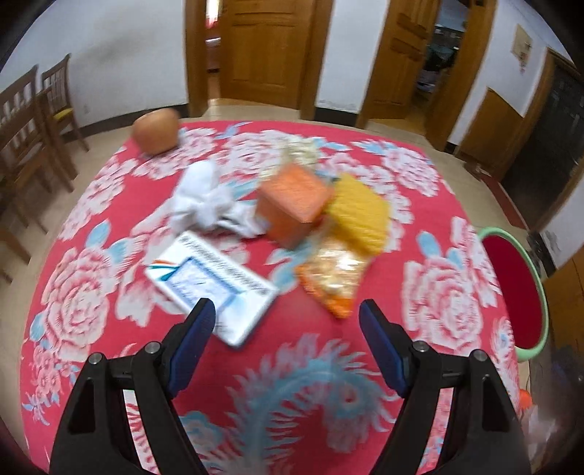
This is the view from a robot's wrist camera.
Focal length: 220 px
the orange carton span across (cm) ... 5.1
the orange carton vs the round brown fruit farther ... round brown fruit
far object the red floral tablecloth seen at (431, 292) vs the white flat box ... red floral tablecloth
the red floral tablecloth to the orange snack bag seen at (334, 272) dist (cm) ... 10.6
